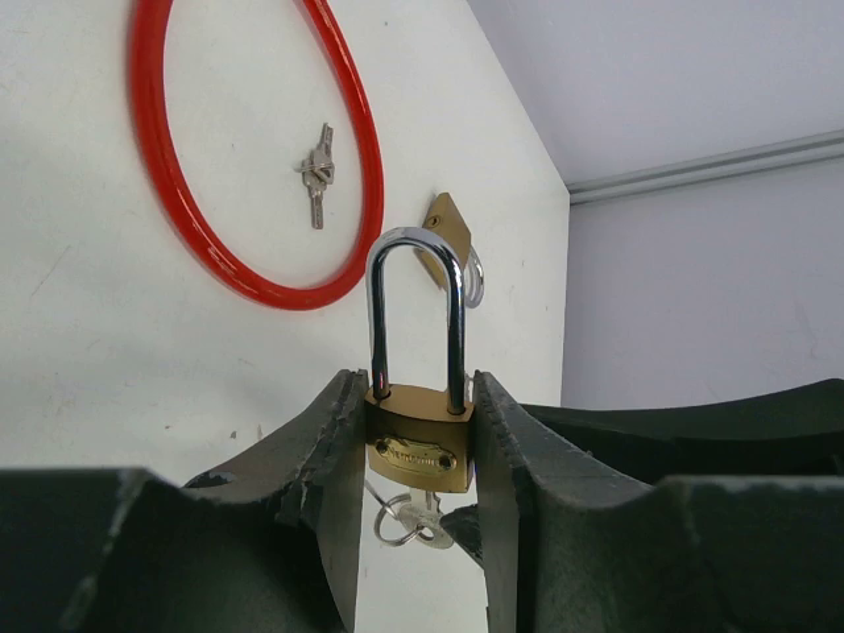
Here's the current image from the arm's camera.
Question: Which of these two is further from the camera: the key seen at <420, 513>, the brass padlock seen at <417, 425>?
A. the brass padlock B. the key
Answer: B

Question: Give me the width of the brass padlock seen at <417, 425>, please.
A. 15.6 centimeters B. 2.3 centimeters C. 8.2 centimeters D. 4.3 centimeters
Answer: B

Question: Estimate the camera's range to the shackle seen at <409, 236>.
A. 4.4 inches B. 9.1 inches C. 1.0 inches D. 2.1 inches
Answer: A

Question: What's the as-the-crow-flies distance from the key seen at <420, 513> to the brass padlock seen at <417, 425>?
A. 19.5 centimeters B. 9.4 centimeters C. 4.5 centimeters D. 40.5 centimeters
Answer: C

